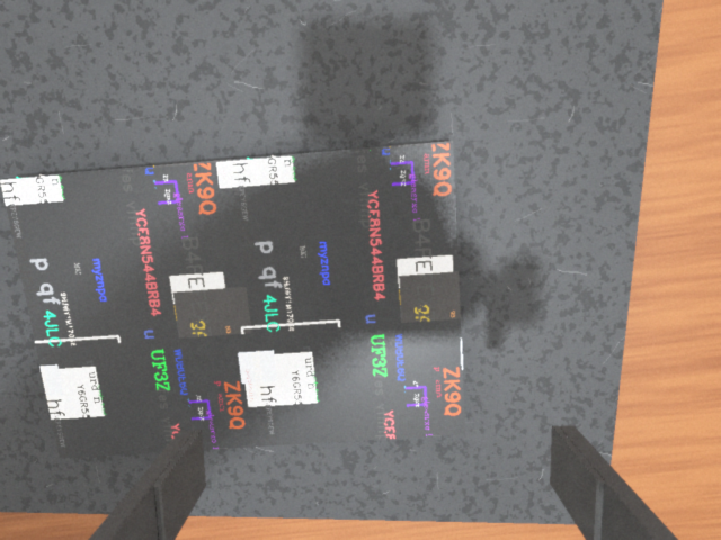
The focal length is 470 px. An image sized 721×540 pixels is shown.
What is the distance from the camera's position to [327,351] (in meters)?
0.223

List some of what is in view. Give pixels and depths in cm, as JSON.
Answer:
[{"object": "book", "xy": [246, 299], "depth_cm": 21.9}]

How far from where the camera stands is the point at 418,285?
0.708ft

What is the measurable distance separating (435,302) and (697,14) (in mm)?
169

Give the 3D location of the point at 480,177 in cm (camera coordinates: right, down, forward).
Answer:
(5.5, -4.3, 21.8)

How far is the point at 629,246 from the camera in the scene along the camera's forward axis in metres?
0.223

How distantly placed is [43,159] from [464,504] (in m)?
0.270

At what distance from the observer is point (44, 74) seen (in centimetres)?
21.5

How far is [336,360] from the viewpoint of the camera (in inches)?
8.80

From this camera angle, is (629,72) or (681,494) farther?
(681,494)

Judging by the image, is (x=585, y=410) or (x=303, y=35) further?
(x=585, y=410)

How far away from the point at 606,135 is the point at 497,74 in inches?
2.23

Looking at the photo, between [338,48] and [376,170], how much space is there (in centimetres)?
5.7

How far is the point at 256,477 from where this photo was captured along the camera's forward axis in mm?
249

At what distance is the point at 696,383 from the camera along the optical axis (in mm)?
236

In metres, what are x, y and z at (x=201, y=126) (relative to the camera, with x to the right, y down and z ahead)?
(-0.073, -0.066, 0.217)

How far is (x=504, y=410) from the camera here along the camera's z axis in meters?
0.239

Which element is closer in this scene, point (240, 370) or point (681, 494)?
point (240, 370)
